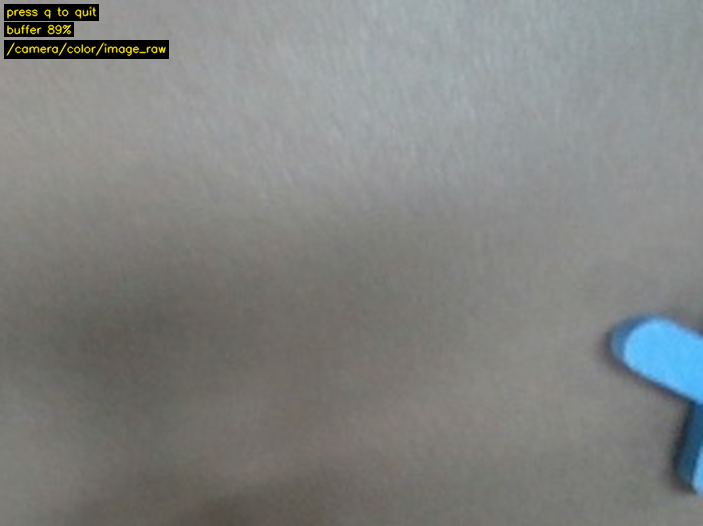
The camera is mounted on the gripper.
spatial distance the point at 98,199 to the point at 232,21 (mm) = 34
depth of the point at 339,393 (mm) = 154
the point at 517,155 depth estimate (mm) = 153
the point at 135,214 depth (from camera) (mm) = 149
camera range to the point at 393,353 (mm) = 154
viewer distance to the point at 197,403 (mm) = 153
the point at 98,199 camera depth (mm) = 149
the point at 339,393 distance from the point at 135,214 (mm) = 43
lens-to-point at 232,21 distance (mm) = 148
